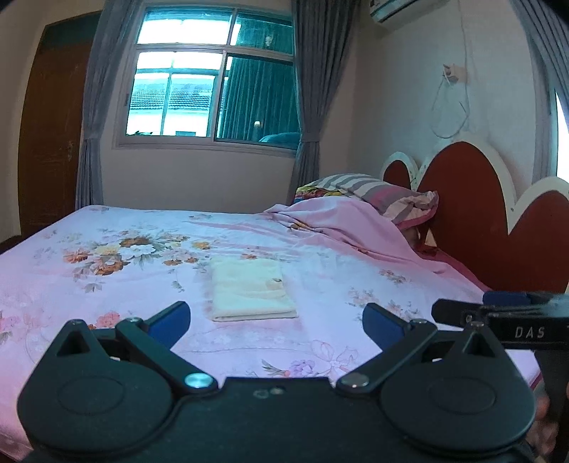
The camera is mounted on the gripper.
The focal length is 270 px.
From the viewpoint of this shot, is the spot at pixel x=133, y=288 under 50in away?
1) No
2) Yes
2
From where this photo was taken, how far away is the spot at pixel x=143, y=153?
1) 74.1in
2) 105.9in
1
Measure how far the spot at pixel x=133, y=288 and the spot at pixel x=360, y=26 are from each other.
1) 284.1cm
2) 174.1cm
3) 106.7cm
1
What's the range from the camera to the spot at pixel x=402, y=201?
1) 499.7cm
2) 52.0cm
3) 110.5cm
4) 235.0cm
3
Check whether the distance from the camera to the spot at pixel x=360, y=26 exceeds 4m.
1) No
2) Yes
1
